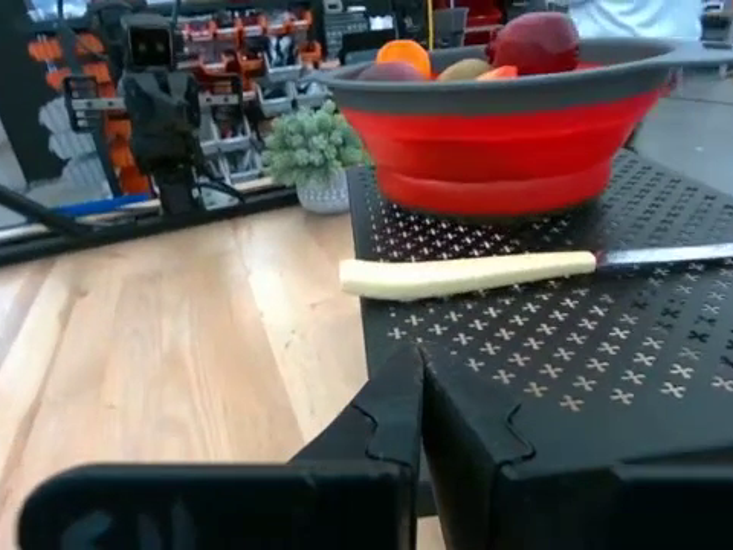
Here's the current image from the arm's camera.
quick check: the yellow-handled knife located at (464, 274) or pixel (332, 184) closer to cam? The yellow-handled knife located at (464, 274)
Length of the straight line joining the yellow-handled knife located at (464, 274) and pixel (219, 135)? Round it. Roughly 2.2 metres
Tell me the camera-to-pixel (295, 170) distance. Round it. Roughly 0.7 metres
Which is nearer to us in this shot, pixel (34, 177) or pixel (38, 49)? Pixel (38, 49)
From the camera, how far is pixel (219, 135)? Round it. Roughly 2.2 metres
